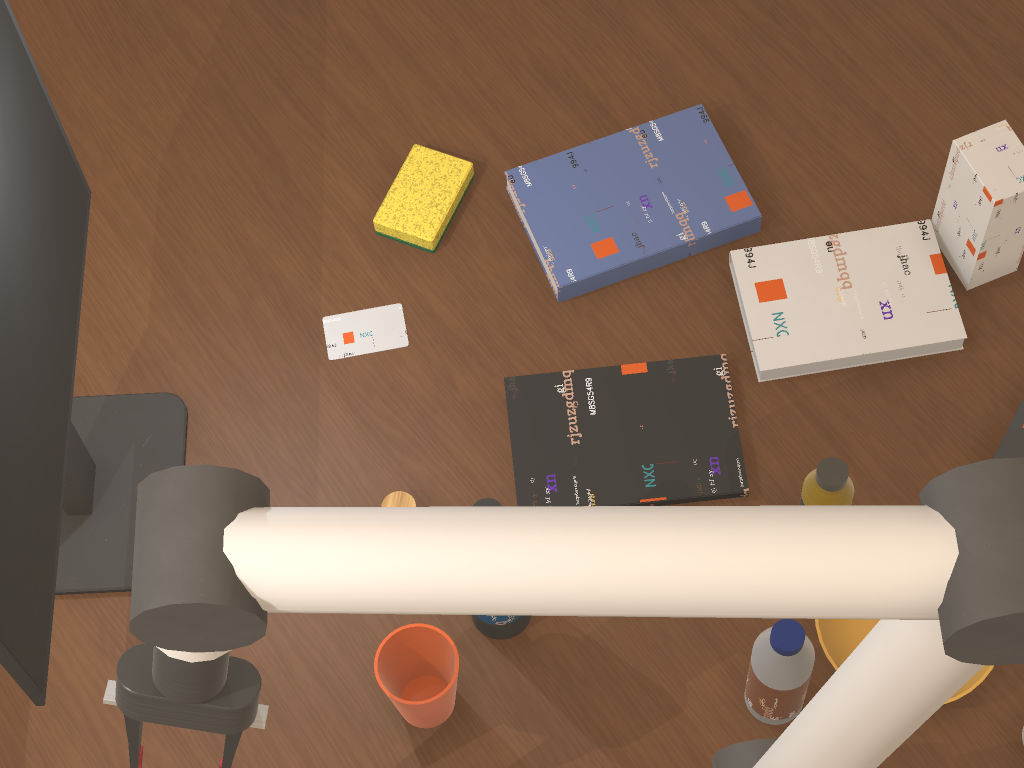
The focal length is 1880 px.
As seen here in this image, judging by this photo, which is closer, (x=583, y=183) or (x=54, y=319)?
(x=54, y=319)

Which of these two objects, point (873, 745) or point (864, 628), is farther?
point (864, 628)

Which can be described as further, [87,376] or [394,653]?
[87,376]

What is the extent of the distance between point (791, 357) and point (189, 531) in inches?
34.20

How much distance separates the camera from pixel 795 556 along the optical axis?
3.759 feet

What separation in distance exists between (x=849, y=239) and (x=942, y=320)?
0.134m

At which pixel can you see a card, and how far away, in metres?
[365,331], 2.001 metres

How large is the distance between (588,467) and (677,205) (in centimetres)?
31.7

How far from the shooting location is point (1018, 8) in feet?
7.097

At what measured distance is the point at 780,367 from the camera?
6.332 feet

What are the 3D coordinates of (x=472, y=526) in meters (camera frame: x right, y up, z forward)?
(-0.025, -0.091, 1.203)

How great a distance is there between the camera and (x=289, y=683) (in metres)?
1.820

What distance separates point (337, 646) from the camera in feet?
6.023

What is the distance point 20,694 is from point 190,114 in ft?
2.286

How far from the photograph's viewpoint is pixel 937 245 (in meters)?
1.990

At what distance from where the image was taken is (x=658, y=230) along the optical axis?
2.008 metres

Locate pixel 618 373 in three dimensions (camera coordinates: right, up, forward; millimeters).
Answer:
(110, 11, 1950)

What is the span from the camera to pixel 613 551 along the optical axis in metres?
1.172
